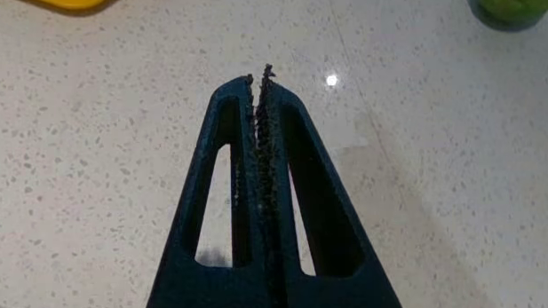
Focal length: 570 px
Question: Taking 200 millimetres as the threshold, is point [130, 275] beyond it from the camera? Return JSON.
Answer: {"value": true}

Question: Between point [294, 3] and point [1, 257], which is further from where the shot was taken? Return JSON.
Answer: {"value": "point [294, 3]"}

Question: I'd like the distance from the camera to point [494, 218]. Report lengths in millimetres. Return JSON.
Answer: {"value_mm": 395}

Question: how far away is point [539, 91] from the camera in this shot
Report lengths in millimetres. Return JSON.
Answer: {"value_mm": 455}

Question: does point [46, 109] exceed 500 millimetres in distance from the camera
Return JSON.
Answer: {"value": false}

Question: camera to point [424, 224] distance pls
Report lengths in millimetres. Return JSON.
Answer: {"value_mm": 378}

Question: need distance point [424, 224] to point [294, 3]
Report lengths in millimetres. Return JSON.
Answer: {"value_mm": 178}

